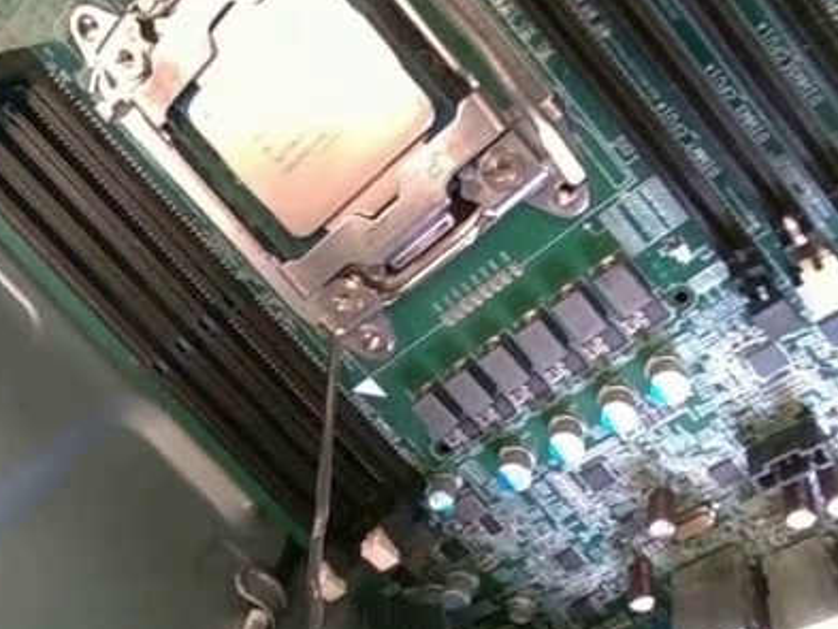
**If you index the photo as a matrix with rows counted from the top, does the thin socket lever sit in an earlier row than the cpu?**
no

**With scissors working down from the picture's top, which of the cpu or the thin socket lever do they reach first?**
the cpu

